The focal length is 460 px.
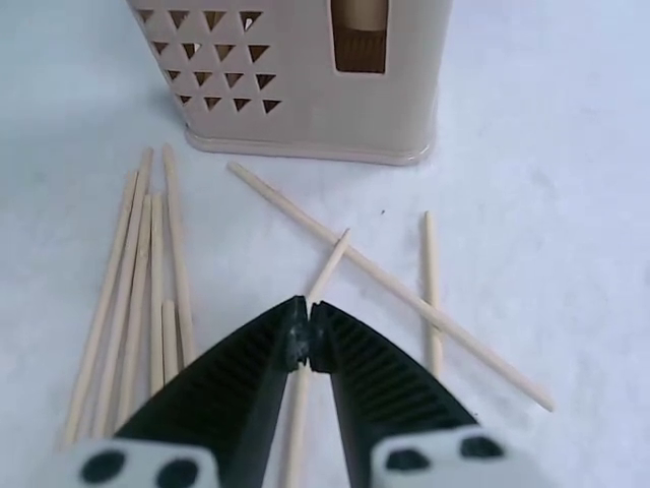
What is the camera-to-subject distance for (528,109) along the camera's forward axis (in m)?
0.266

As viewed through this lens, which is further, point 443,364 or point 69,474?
point 443,364

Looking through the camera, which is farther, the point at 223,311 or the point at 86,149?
the point at 86,149

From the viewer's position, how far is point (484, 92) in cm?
27.7

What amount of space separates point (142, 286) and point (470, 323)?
0.158 m

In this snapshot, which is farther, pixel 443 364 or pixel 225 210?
pixel 225 210

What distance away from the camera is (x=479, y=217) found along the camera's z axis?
0.765ft

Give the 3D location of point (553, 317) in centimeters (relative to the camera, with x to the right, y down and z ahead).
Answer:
(10.2, 3.5, 20.3)

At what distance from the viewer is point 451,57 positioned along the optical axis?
29.5cm

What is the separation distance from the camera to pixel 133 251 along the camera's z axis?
0.242 m

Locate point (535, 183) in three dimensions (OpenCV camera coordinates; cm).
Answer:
(11.2, -2.8, 24.0)

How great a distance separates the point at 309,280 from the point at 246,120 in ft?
0.308

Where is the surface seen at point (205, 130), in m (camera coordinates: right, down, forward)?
(-0.065, -0.061, 0.263)

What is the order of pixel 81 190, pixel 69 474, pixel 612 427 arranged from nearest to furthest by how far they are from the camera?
1. pixel 69 474
2. pixel 612 427
3. pixel 81 190

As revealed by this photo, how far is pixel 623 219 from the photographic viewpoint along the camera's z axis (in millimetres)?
224

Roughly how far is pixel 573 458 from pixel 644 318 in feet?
0.228

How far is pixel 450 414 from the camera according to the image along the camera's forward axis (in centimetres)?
8.7

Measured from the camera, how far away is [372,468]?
0.074m

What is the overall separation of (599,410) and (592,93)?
0.180 meters

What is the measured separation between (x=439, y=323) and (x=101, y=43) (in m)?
0.319

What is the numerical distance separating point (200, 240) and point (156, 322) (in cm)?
4.8

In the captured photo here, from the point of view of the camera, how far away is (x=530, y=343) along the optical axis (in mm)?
198

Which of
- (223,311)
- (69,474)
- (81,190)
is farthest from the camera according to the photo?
(81,190)
